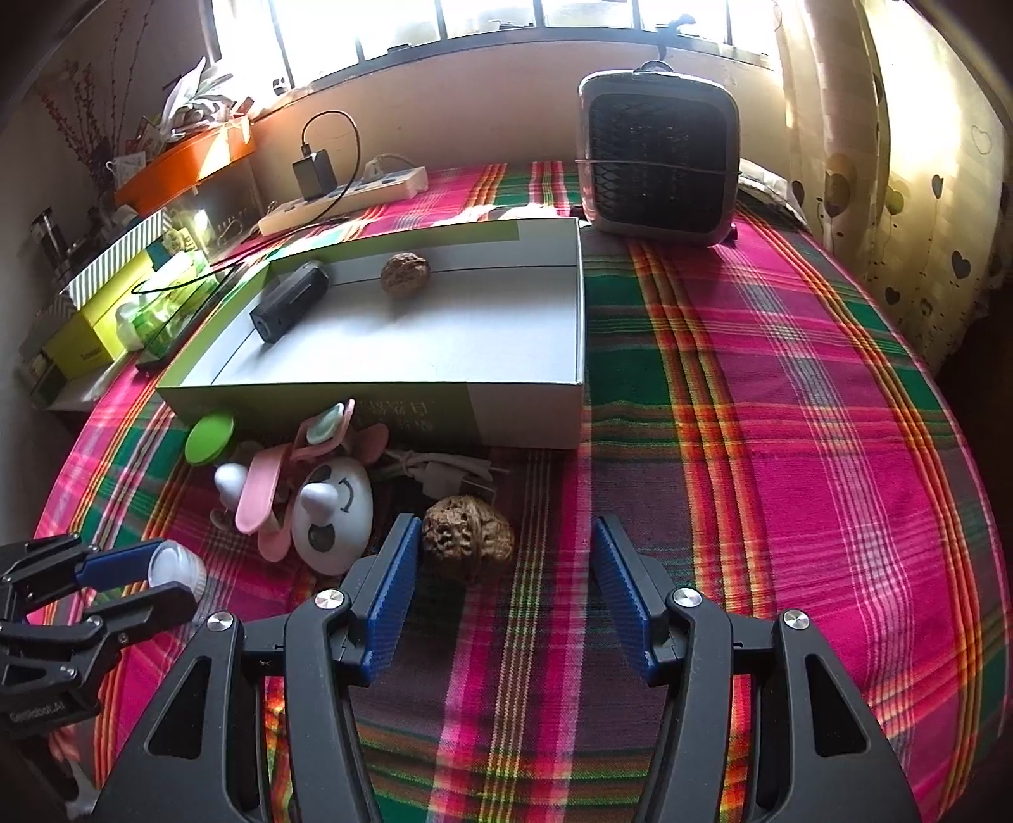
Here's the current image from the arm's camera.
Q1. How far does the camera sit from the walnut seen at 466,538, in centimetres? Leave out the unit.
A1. 11.0

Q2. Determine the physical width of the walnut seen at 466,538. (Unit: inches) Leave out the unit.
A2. 1.1

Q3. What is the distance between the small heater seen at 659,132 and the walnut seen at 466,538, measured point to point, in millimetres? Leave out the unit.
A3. 258

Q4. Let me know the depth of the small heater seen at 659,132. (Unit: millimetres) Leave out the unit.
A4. 184

